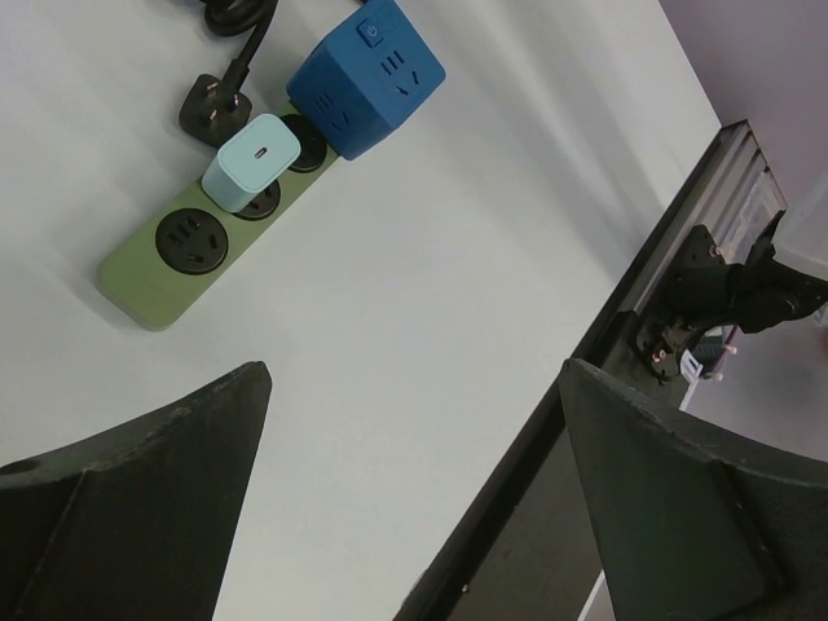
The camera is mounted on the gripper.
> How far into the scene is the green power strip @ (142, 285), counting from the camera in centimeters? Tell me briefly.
Looks like 26.1 centimeters.
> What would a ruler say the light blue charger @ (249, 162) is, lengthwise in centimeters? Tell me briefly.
That's around 5.7 centimeters.
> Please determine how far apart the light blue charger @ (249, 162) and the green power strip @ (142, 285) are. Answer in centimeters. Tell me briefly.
It's about 8.5 centimeters.
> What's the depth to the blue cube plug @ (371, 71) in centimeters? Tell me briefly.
That's 27.4 centimeters.
